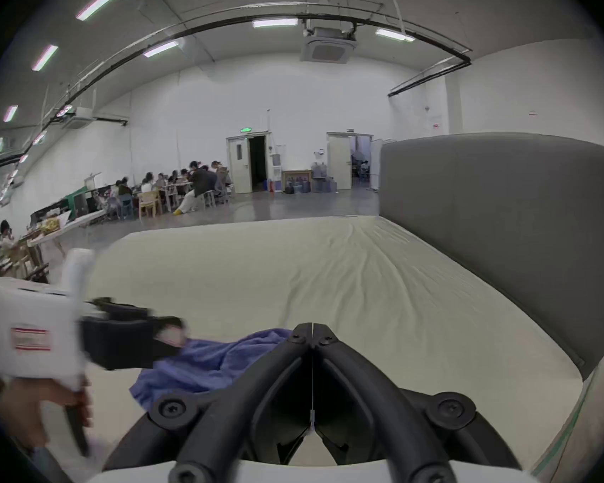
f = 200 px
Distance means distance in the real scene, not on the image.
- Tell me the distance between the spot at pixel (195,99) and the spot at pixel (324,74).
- ~4.78m
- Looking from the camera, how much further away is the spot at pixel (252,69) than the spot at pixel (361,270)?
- ~4.72m
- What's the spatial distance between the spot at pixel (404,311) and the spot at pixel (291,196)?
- ~5.89m
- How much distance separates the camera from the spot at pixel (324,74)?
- ~5.66m
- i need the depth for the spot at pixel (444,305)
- ~0.44m
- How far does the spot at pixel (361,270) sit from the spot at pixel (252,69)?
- ~8.06m
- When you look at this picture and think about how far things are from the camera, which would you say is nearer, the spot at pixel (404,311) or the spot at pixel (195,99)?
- the spot at pixel (404,311)
